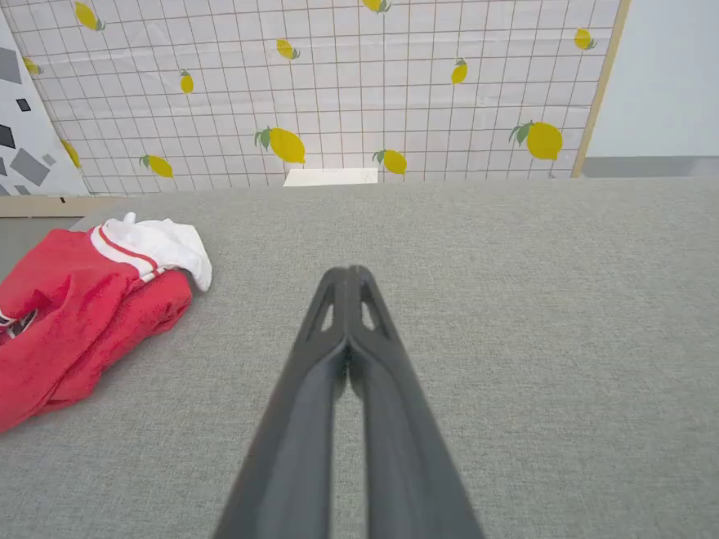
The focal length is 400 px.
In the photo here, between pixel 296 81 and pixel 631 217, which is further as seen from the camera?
pixel 296 81

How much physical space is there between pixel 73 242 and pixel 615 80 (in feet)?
3.878

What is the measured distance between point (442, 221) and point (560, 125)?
69.0 centimetres

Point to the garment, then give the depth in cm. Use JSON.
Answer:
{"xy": [64, 322], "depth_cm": 21.9}

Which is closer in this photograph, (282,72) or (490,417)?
(490,417)

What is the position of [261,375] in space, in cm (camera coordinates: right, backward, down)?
(-6.3, -25.2, 6.7)

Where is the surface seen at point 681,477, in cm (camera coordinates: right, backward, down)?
(15.9, -20.3, 10.3)

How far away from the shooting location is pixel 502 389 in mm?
240

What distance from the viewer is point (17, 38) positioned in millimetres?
786

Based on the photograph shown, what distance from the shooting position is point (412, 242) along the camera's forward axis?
0.352 m

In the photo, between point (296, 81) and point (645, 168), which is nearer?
point (296, 81)

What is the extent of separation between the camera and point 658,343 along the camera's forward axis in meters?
0.261

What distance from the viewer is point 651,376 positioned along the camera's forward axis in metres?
0.243

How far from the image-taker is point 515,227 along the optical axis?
36.5 centimetres

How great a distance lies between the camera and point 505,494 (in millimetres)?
200

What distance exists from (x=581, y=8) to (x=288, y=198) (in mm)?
723

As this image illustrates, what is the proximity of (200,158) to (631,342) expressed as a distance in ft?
3.171

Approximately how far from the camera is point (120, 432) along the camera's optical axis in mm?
227
